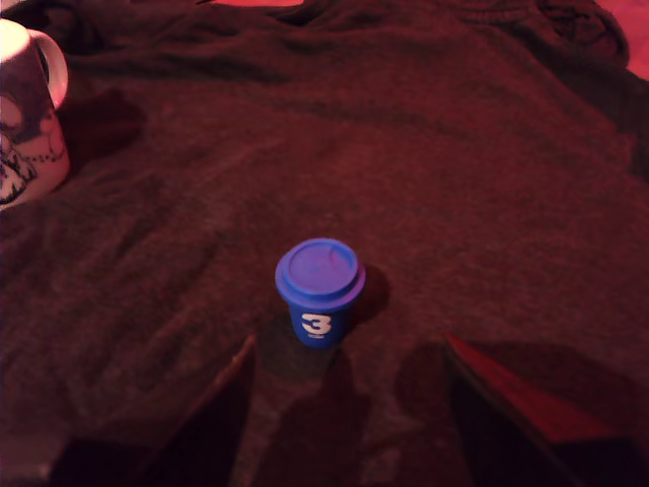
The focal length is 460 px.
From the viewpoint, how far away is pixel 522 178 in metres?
0.293

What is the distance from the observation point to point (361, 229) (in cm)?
25.7

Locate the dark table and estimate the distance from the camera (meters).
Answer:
(426,152), 0.311 meters

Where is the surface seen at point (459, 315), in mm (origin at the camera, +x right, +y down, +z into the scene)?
(63, 32, 217)

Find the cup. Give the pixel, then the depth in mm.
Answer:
(25,112), 242 mm

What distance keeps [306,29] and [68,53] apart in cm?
19.6

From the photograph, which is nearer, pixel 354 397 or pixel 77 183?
pixel 354 397

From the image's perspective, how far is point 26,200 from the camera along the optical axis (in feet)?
0.871

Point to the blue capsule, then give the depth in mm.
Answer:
[319, 290], 171 mm

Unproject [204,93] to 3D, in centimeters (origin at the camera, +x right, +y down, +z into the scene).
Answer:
(-9.7, -12.1, 36.1)

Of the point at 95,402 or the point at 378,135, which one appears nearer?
the point at 95,402

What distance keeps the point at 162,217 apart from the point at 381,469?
17.4 centimetres

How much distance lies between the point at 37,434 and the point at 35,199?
14.9 cm

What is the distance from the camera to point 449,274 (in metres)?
0.236

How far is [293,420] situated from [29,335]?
12.2 centimetres

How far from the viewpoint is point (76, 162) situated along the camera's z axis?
11.46 inches

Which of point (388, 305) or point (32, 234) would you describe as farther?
point (32, 234)

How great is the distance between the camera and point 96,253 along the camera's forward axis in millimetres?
237

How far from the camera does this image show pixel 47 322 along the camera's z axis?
20.6cm

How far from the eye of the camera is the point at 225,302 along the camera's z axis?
8.56 inches
